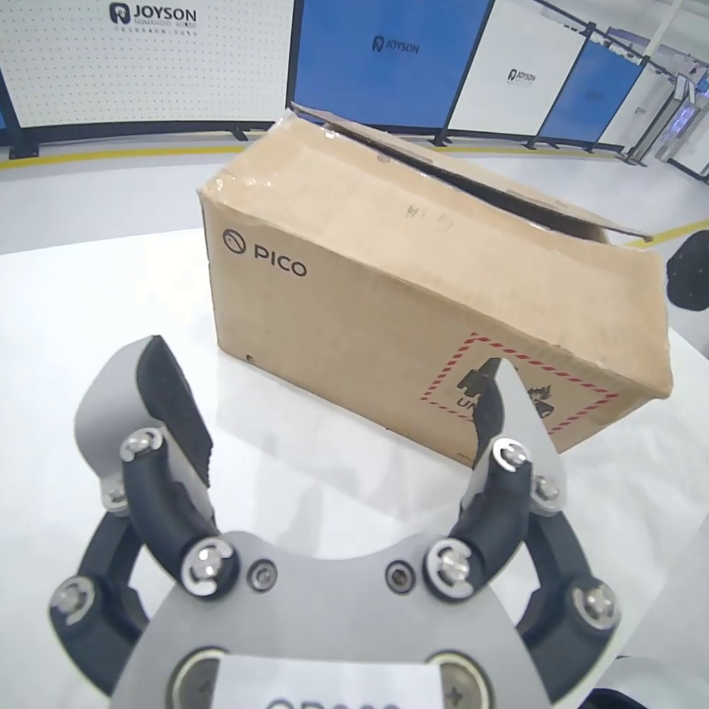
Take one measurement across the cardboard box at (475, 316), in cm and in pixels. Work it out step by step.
Actual span ≈ 30.0 cm
Opposite edges: (201, 201), (666, 396)
Span in the image = √((666 - 201)² + (396 - 201)²) = 504 px
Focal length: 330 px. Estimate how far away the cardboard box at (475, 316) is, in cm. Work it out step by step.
Depth = focal length × actual span / span in the image = 330 × 30.0 / 504 = 19.6 cm
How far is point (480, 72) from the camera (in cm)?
247.4
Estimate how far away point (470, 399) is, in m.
0.239
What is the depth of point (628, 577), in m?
0.261
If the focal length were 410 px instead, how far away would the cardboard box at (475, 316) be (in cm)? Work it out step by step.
Depth = focal length × actual span / span in the image = 410 × 30.0 / 504 = 24.4 cm
